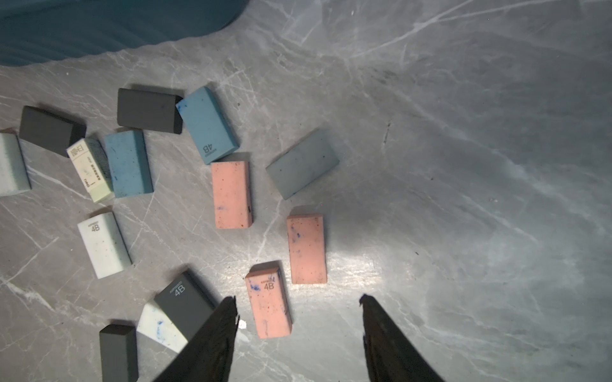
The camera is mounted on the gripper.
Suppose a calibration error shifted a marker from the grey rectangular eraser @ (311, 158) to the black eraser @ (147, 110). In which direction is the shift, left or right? Left
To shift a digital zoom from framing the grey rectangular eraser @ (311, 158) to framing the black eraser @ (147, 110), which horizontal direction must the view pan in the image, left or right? Left
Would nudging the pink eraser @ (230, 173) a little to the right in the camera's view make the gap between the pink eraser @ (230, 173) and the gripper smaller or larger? Smaller
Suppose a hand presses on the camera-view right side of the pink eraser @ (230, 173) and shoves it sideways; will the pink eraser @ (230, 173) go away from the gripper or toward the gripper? Away from the gripper
